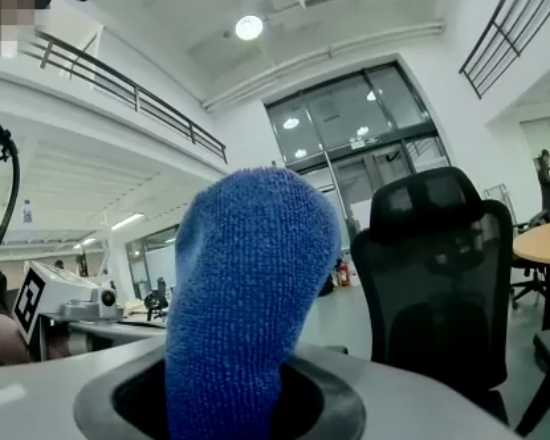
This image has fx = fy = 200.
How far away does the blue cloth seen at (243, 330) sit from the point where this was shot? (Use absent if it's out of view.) 0.05 metres
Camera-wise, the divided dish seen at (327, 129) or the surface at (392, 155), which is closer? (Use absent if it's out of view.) absent
